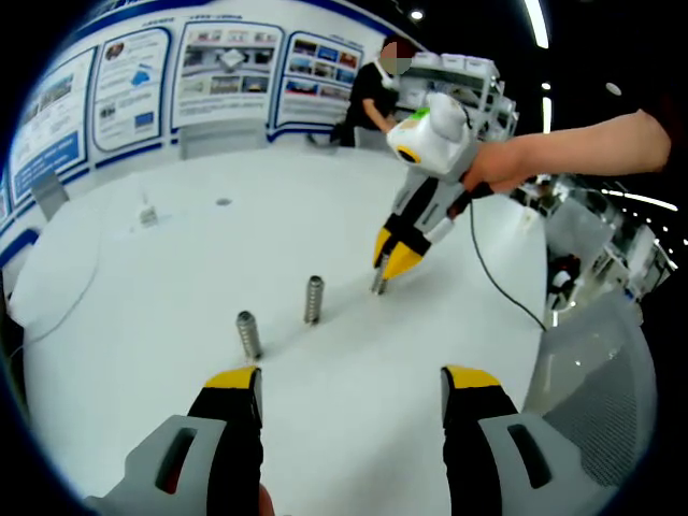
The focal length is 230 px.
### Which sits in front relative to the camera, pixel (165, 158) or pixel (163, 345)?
Pixel (163, 345).

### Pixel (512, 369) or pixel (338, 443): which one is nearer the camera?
Pixel (338, 443).

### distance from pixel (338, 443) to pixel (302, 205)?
Approx. 418 mm.

